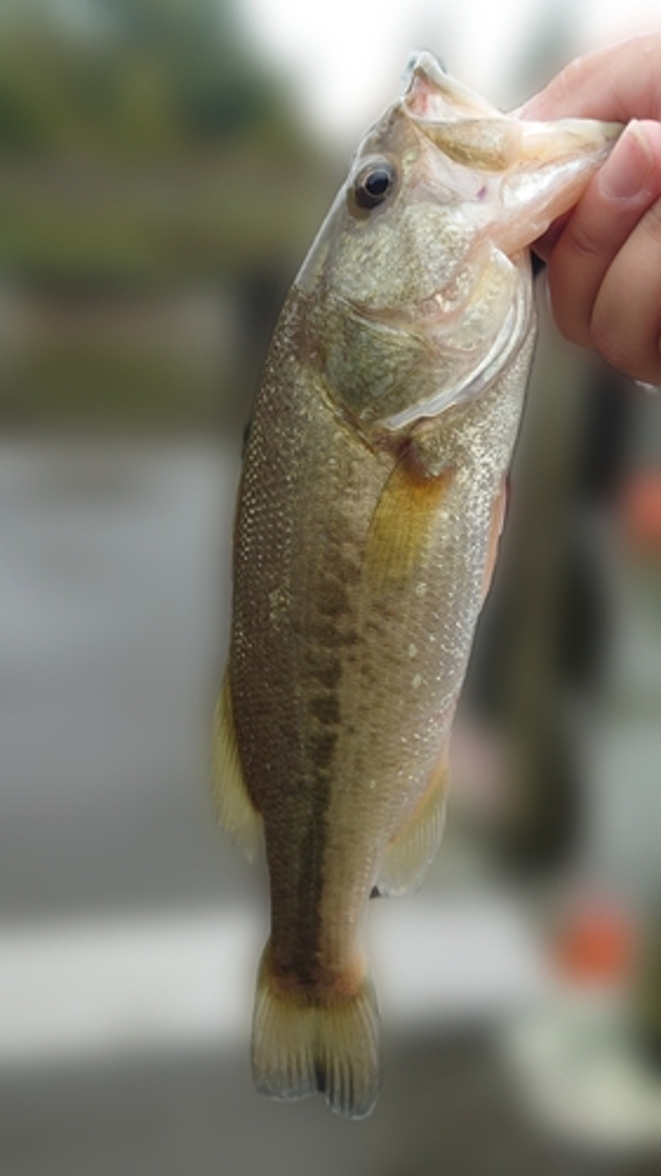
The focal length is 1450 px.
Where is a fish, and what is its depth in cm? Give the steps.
Location: (375, 542)
Edge pixels: (281, 1097), (450, 81)
Size in pixels = sqrt((450 - 281)^2 + (1097 - 81)^2) = 1030 px
Actual size: about 27.0 cm
Distance = focal length * actual size / size in pixels = 1450 * 27.0 / 1030 = 38.0 cm
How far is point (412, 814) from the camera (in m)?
0.405
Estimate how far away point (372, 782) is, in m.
0.396
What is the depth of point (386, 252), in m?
0.378
